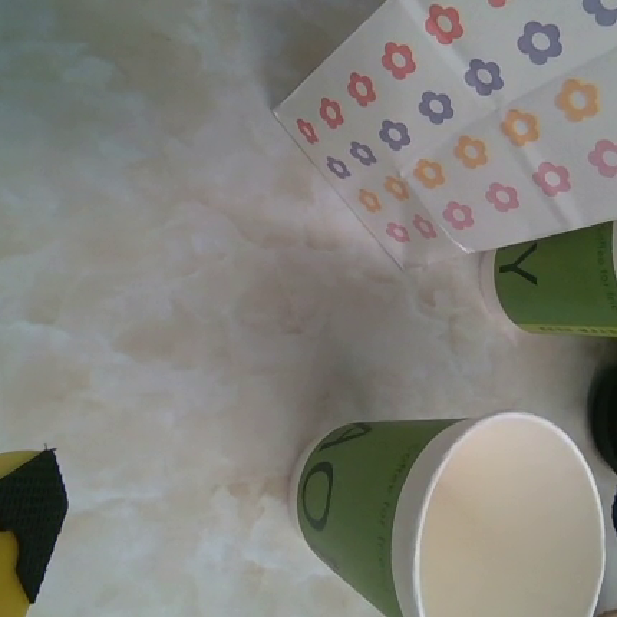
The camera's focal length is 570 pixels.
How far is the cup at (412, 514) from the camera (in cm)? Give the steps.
Real size: about 12.4 cm
Edges: (294, 514), (601, 514)
Size in pixels = 601 - 294 = 307 px
Distance = focal length * real size / size in pixels = 570 * 12.4 / 307 = 23.0 cm
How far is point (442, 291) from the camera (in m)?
0.33
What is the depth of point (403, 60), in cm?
21.0
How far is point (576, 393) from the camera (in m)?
0.37
